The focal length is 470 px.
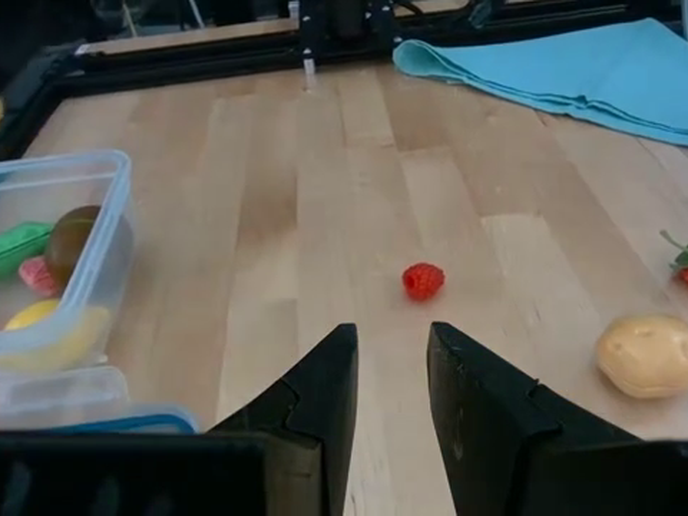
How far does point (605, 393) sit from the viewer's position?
0.24 metres

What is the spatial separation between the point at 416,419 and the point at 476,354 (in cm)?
17.4

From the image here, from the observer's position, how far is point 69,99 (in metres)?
0.56

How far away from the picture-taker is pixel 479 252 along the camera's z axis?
324 mm

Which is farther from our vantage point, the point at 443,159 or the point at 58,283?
the point at 443,159

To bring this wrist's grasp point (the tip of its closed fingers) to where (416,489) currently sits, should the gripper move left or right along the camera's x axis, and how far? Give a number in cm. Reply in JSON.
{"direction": "right", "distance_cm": 2.3}

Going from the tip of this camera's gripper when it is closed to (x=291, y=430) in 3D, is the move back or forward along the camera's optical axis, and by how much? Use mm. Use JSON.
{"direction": "back", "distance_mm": 50}

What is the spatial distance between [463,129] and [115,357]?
34.6 centimetres

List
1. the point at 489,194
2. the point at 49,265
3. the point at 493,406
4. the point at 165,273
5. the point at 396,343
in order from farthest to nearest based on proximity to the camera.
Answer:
the point at 489,194
the point at 165,273
the point at 49,265
the point at 396,343
the point at 493,406

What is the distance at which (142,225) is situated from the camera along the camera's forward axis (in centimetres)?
38.4

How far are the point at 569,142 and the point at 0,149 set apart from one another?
1.750 feet

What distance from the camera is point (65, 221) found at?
31.4 centimetres

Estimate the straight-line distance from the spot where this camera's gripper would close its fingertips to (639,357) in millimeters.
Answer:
180

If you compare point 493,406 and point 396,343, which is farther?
point 396,343

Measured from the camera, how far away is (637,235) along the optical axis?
0.32m

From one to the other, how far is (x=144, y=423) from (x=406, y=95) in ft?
1.30

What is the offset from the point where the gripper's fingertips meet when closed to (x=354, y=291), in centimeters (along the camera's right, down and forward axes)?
(-0.5, 0.2, 20.3)

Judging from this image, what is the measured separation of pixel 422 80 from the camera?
0.51m

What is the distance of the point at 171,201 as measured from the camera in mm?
402

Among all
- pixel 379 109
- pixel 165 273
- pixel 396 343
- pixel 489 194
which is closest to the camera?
pixel 396 343

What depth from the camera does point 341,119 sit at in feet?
1.54

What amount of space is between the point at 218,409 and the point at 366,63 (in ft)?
1.45

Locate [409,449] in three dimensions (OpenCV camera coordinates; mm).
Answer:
(33, 98, 234)

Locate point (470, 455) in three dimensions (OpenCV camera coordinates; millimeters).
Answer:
(21, 33, 76)

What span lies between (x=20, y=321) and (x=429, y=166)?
1.025 ft

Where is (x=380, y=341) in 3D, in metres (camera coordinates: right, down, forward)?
(0.022, 0.051, 0.282)

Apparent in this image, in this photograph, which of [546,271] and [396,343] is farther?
[546,271]
